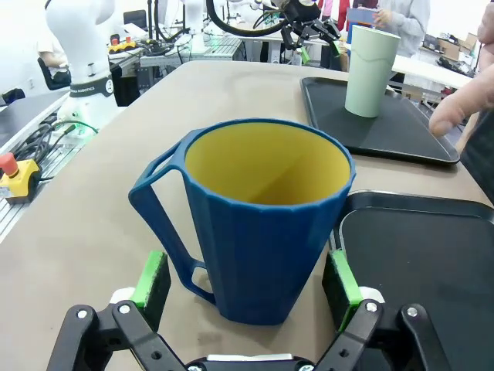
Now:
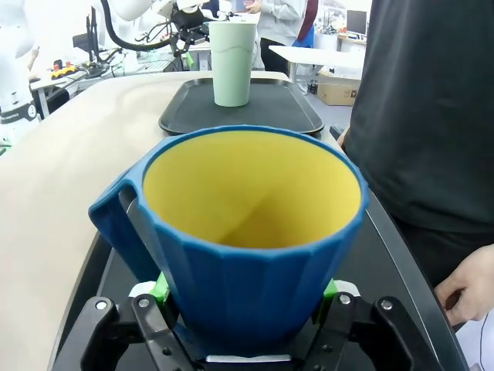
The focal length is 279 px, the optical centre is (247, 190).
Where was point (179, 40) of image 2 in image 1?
[292, 33]
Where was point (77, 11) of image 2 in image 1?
out of view
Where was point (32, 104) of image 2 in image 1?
[109, 78]
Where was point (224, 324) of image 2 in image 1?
on the gripper
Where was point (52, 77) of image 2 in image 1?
[110, 51]
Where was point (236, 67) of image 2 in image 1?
[378, 79]
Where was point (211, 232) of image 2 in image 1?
out of view
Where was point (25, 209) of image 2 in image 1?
hidden
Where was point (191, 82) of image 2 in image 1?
[305, 79]
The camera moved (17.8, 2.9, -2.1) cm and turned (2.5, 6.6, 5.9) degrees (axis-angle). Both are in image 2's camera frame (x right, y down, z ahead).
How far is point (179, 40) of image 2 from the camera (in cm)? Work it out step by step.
In image 1: (292, 33)
Lens distortion: too large to triangulate
Depth by eye ≈ 67.3 cm
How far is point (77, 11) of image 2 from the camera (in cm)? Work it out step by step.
In image 1: out of view, so can't triangulate
Depth by eye ≈ 320.4 cm
